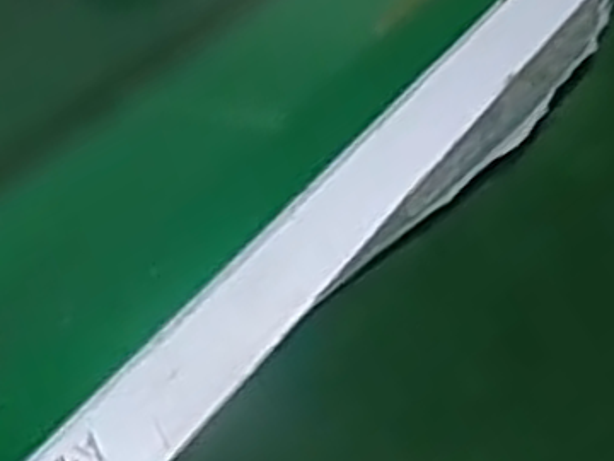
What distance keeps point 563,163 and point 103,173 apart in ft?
2.077

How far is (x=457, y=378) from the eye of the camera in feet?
1.538

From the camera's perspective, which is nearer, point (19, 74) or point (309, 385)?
point (309, 385)

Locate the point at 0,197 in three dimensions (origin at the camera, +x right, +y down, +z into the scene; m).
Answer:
(-0.260, -0.029, 1.158)

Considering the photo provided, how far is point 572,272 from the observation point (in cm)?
50.7

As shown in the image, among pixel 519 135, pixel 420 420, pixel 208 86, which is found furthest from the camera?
pixel 208 86

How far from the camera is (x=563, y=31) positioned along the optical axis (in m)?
0.682

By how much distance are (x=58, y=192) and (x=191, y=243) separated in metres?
0.127

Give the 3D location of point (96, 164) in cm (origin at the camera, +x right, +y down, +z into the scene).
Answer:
(-17.5, -5.5, 112.9)

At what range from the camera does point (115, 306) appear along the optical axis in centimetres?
113.8

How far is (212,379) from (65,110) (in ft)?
2.252

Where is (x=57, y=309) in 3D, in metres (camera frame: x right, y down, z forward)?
(-0.210, 0.066, 1.153)

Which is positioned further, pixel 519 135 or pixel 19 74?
pixel 19 74

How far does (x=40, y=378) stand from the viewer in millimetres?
1175

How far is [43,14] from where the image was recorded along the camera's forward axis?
1.109 m

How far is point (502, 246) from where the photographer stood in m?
0.524

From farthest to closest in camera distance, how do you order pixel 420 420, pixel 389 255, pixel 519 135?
pixel 519 135 > pixel 389 255 > pixel 420 420

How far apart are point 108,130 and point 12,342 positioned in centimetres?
20.5

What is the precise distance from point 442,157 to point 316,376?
0.142m

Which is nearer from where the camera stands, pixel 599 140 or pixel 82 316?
pixel 599 140

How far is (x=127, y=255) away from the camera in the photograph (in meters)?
1.134

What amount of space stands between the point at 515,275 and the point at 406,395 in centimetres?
7.7

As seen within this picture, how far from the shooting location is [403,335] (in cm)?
49.2
